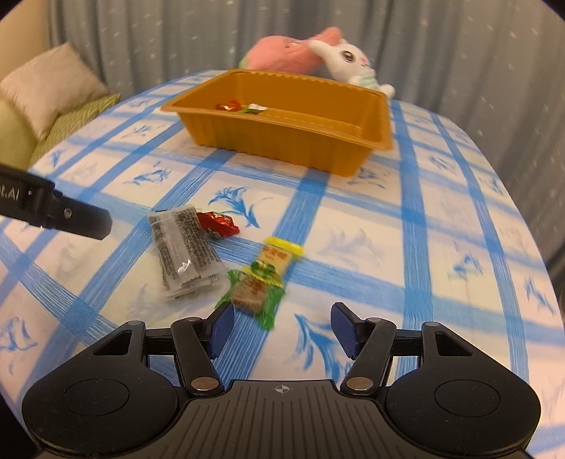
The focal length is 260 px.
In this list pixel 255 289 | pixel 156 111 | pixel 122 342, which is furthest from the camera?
pixel 156 111

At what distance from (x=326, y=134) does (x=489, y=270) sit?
21.8 centimetres

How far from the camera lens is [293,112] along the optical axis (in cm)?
40.6

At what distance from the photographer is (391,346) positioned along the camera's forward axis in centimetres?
7.3

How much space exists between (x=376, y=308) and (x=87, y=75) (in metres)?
1.36

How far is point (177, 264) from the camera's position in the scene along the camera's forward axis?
0.17m

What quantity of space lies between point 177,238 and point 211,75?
2.220ft

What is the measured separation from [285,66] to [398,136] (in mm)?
276

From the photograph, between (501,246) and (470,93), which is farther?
(470,93)

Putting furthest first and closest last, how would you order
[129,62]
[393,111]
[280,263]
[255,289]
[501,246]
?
1. [129,62]
2. [393,111]
3. [501,246]
4. [280,263]
5. [255,289]

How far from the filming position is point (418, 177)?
314 mm

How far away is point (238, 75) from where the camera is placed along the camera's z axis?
1.267ft

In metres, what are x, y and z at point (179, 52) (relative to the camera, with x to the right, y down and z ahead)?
(-0.366, -0.685, 0.708)

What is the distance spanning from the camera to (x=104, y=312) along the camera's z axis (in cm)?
15.5

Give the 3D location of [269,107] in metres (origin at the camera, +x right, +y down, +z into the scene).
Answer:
(-0.022, -0.234, 0.411)

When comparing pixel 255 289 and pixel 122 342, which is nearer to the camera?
pixel 122 342

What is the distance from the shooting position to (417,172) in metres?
0.32

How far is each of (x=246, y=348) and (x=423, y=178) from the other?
30.7cm

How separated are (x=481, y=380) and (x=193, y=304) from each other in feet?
0.55

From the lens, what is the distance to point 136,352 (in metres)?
0.06

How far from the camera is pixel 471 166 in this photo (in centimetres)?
36.8

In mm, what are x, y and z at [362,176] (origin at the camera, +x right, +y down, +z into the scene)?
(96, -81, 298)

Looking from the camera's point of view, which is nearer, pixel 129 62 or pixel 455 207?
pixel 455 207
